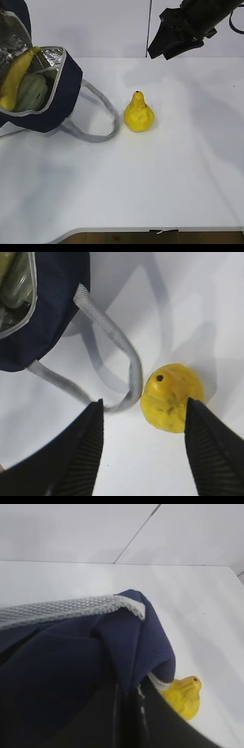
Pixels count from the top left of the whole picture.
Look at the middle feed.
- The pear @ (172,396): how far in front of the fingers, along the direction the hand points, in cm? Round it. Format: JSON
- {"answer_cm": 11}
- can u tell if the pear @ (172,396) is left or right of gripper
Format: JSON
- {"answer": "right"}
